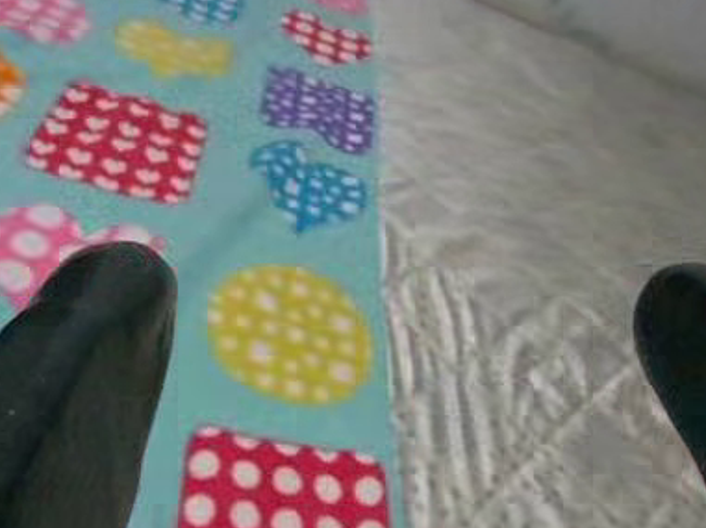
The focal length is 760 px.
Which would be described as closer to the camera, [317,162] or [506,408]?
[506,408]

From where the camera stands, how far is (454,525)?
20.44 inches

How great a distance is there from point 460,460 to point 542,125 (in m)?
0.64

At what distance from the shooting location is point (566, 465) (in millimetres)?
602

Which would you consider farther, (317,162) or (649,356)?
(317,162)

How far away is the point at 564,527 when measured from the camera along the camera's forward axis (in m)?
0.56

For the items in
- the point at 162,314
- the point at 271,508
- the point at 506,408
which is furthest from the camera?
the point at 506,408

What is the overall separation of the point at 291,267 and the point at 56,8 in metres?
0.38

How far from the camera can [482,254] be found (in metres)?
0.77

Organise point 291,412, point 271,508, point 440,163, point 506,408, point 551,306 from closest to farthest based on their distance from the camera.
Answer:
point 271,508 → point 291,412 → point 506,408 → point 551,306 → point 440,163

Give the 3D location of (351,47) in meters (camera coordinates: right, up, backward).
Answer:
(-0.001, 0.286, -0.984)

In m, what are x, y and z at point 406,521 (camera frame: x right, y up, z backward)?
(0.036, -0.169, -0.503)

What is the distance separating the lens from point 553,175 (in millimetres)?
966

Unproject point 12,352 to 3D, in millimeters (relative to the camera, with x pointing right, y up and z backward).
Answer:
(-32, -8, -71)

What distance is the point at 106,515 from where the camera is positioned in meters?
0.08

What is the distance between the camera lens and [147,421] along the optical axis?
9.2 cm

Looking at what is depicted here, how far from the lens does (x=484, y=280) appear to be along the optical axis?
736mm

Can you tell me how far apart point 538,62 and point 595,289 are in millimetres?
583

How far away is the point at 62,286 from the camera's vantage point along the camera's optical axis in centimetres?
8.4

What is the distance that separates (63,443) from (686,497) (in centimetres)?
66.3

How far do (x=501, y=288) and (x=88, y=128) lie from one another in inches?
16.07

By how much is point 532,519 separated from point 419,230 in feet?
1.00
